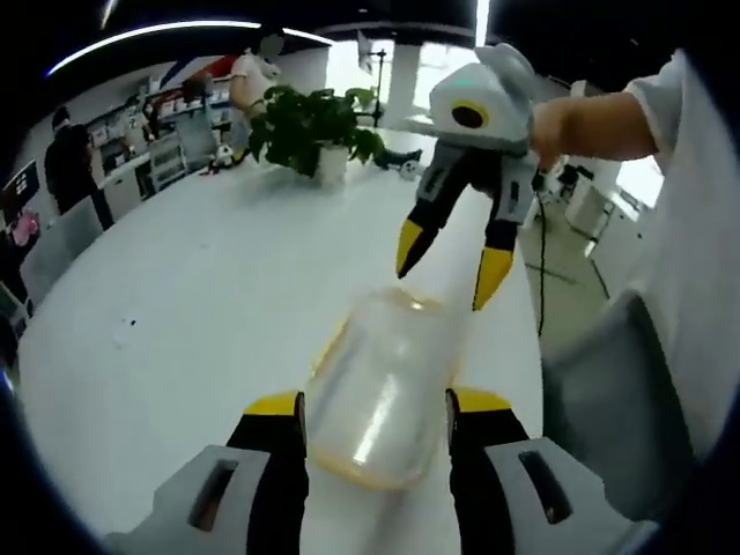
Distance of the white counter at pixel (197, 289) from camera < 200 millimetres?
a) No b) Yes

a

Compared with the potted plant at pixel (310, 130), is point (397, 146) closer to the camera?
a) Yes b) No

b

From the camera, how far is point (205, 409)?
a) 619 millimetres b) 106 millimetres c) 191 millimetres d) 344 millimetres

c

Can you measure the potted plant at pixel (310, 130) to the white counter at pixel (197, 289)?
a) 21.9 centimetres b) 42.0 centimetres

b

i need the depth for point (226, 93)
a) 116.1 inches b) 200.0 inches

a

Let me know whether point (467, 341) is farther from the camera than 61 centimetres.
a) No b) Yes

a

